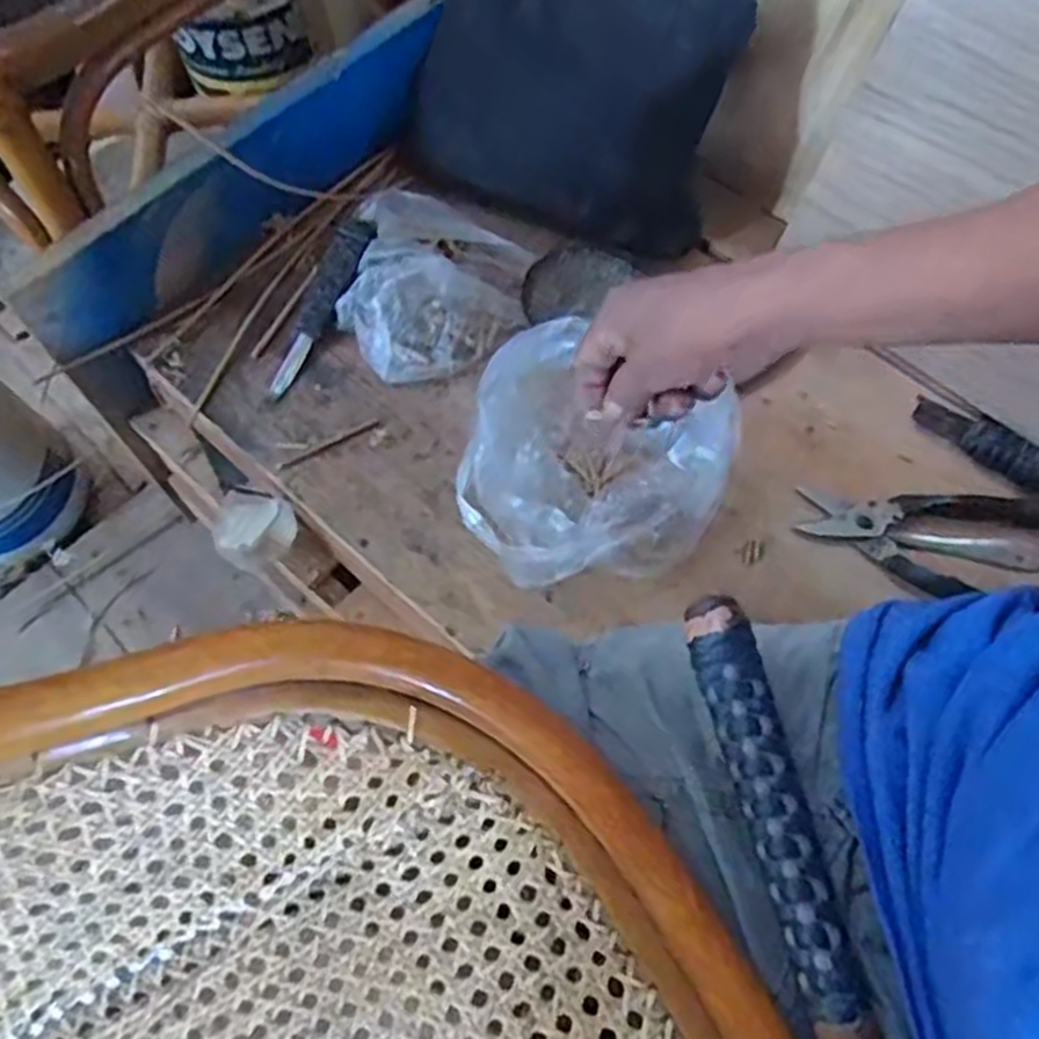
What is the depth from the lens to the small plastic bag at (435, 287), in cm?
58.7
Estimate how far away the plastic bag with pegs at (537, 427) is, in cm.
52.6
